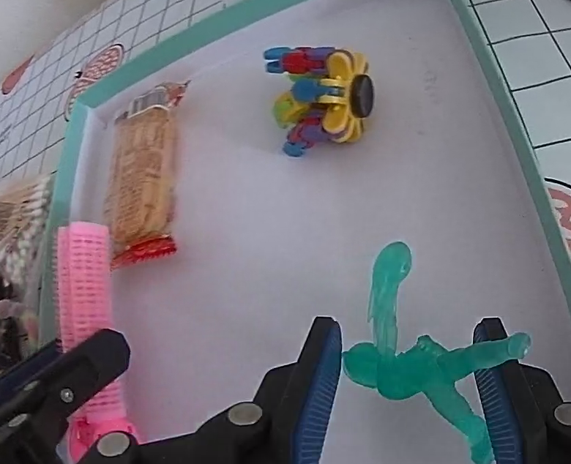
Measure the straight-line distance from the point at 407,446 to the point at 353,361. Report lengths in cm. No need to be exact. about 5 cm
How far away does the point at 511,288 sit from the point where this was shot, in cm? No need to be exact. about 13 cm
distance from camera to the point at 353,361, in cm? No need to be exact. about 11 cm
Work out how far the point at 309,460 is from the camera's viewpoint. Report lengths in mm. about 80 mm
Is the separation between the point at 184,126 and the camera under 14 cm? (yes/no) no
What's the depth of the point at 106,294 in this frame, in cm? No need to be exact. about 18 cm
